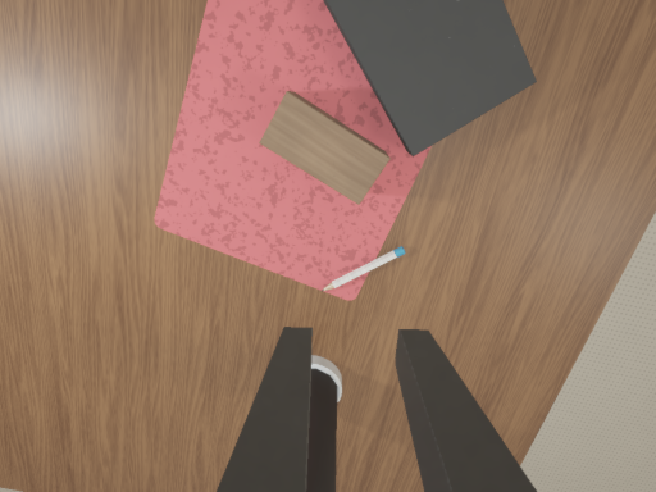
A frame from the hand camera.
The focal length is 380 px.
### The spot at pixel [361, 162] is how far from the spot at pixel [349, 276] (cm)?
15.7

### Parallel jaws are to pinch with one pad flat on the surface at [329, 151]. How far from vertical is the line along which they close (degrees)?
0

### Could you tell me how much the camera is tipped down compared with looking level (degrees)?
69

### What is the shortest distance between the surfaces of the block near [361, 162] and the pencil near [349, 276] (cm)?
8.4

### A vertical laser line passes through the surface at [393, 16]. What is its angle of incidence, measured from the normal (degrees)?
0

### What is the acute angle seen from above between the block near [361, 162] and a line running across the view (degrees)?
32

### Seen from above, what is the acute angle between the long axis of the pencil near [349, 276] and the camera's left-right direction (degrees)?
30

